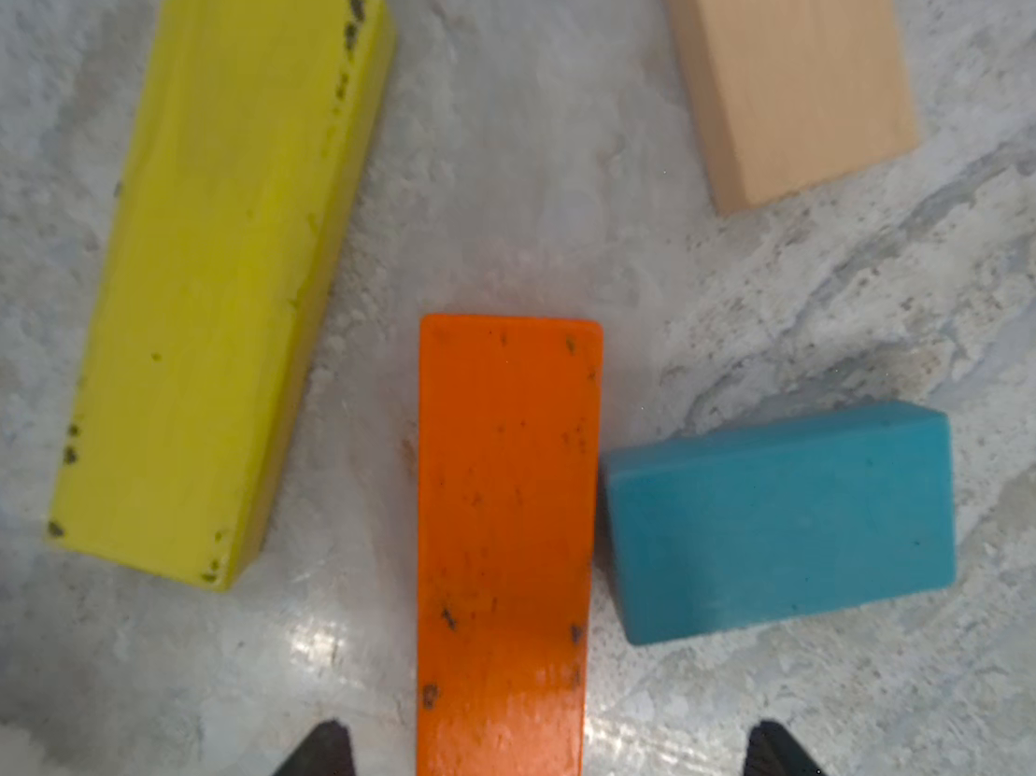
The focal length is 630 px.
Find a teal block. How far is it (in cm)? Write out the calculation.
Position in the image: (781, 523)
Opposite edges: (611, 551), (952, 489)
Apparent size = sqrt((952 - 611)^2 + (551 - 489)^2) = 347 px
True size: about 5.8 cm
Distance from the camera = focal length * true size / apparent size = 630 * 5.8 / 347 = 10.5 cm
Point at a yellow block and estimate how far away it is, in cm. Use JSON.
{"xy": [221, 257], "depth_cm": 9.2}
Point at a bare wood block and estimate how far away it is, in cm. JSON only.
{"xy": [776, 4], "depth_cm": 9.2}
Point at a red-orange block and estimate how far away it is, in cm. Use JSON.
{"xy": [504, 575], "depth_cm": 10.3}
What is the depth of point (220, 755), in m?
0.12
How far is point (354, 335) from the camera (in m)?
0.11
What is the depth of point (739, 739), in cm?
12.6
